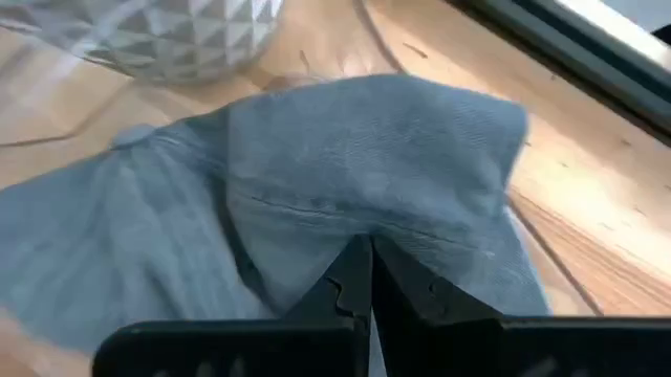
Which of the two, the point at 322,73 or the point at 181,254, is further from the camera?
the point at 322,73

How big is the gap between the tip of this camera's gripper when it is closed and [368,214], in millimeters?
11

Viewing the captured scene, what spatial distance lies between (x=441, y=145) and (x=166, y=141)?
10.9 cm

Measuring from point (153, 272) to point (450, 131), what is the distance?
11.1 centimetres

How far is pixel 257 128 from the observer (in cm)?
12.0

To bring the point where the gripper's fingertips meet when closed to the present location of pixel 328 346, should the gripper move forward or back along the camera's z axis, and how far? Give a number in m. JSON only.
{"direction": "back", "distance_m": 0.075}

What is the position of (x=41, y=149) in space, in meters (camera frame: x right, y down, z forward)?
(-0.188, -0.025, 0.213)

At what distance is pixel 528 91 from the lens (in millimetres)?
194

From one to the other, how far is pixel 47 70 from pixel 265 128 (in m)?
0.19

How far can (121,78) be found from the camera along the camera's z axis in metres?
0.21

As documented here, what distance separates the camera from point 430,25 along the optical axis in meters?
0.20

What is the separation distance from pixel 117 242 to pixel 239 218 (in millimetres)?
46

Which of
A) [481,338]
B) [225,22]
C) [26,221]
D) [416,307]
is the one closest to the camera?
[481,338]

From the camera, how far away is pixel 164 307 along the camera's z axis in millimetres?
118

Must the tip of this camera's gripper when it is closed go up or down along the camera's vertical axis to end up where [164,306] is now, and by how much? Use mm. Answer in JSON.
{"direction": "down", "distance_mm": 22}

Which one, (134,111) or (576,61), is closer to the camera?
(576,61)

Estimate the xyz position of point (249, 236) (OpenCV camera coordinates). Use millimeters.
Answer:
(-33, 17, 122)

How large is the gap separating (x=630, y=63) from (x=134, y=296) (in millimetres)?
252

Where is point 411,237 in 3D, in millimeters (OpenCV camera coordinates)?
(23, 15, 110)

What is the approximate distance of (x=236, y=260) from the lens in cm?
12.8

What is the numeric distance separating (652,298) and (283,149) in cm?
22.7

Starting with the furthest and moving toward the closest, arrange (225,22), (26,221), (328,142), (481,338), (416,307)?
(225,22) > (26,221) > (328,142) > (416,307) > (481,338)

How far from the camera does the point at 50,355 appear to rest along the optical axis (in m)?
0.21

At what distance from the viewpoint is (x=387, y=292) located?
0.267 feet

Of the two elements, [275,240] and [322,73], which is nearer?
[275,240]

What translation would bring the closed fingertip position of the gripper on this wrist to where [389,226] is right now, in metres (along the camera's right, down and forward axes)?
(0.005, -0.007, 0.001)

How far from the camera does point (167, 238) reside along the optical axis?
124 millimetres
